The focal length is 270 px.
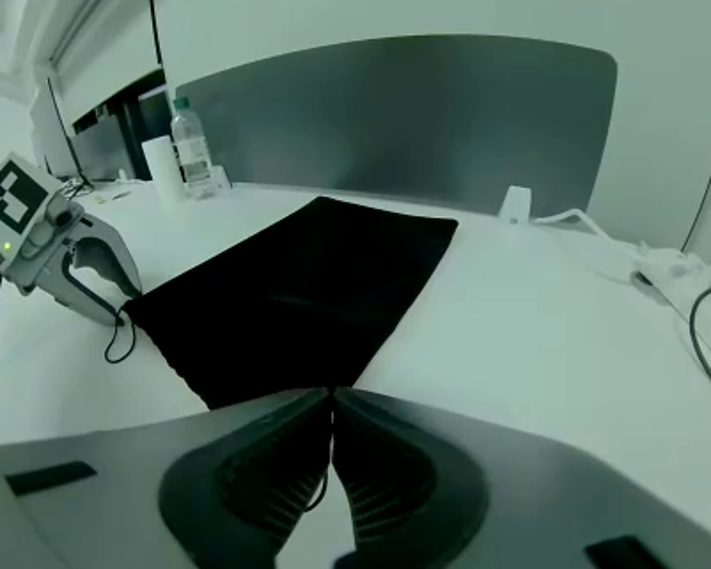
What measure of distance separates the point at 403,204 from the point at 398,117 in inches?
5.41

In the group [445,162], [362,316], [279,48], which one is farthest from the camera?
[279,48]

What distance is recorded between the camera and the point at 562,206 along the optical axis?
12.95 inches

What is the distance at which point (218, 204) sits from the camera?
49.2 cm

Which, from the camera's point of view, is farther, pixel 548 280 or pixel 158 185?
pixel 158 185

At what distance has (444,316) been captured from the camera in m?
0.241

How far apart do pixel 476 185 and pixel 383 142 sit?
0.507ft

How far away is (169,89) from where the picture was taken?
0.775 metres

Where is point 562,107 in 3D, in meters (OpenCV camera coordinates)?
(0.268, -0.216, 0.251)

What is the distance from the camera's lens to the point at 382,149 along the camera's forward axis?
0.388 meters

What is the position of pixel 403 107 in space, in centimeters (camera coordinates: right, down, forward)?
(7.2, -25.1, 33.3)

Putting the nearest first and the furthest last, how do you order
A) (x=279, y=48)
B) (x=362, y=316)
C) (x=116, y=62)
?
(x=362, y=316) → (x=279, y=48) → (x=116, y=62)

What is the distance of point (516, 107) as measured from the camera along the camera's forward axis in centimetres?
27.6

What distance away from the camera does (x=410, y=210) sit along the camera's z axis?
16.29 inches

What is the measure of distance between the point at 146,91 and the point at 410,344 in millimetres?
1855

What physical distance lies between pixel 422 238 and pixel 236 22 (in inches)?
34.06

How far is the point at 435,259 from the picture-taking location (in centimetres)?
30.2

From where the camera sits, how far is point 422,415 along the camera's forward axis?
8.8 centimetres

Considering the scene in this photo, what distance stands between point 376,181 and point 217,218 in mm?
291

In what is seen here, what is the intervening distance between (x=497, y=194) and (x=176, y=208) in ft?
2.038

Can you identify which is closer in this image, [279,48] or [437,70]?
[437,70]

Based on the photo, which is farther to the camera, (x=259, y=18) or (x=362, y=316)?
(x=259, y=18)

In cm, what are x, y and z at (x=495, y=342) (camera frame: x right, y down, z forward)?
(11.8, 5.1, 21.5)
